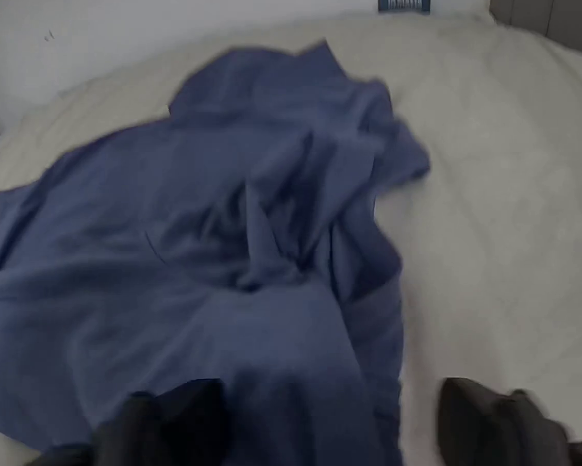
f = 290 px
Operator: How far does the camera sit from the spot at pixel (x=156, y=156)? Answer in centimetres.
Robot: 27.1cm
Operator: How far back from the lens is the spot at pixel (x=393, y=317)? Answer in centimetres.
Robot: 15.9cm
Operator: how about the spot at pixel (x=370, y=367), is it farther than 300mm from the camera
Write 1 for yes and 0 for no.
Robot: 0
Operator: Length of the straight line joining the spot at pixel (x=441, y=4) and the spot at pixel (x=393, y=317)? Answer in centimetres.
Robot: 106.2cm
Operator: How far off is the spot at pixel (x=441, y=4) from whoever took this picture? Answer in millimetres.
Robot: 694mm
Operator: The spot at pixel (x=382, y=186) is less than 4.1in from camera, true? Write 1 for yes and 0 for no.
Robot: 0
